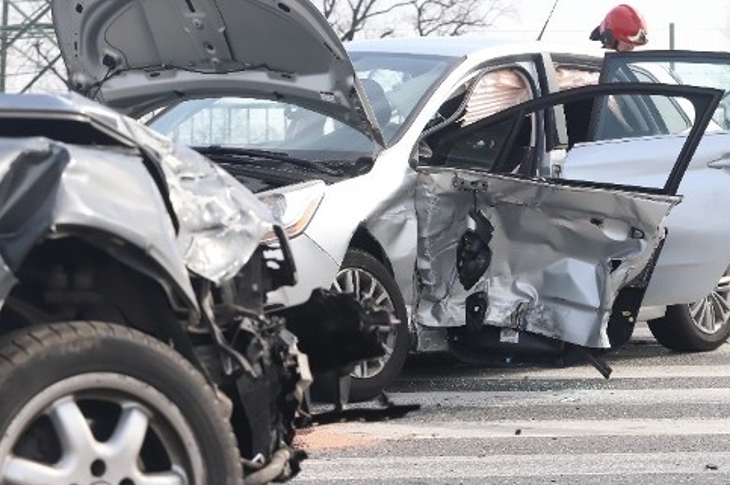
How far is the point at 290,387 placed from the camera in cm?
474

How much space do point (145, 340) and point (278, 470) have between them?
26.0 inches

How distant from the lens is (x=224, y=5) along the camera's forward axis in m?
7.52

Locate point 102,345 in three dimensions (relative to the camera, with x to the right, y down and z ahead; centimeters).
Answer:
(-60, 23, 398)

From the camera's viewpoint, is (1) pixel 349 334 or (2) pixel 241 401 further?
(1) pixel 349 334

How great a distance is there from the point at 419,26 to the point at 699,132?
2764cm

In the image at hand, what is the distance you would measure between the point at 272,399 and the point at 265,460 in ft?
0.61

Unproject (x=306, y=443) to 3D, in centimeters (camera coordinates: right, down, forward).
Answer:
(-26, 87, 757)

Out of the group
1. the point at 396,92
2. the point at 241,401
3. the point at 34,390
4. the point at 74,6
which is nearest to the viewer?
the point at 34,390

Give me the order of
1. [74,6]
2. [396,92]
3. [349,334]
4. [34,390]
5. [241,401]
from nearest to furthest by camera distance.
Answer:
1. [34,390]
2. [241,401]
3. [349,334]
4. [74,6]
5. [396,92]

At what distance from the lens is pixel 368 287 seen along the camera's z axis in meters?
8.26

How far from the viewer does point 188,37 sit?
25.1 feet

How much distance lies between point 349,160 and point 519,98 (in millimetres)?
1677

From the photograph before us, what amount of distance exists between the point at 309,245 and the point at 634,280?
6.95 ft

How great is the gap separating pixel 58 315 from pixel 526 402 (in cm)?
478

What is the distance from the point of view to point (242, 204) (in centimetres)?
465

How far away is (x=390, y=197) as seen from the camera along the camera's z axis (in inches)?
332

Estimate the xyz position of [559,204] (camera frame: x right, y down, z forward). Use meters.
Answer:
(0.99, -0.19, 8.78)

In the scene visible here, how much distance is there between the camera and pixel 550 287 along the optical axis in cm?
890

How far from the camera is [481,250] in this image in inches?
348

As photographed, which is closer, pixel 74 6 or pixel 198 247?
pixel 198 247

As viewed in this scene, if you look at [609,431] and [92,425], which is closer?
[92,425]

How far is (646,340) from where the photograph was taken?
11253mm
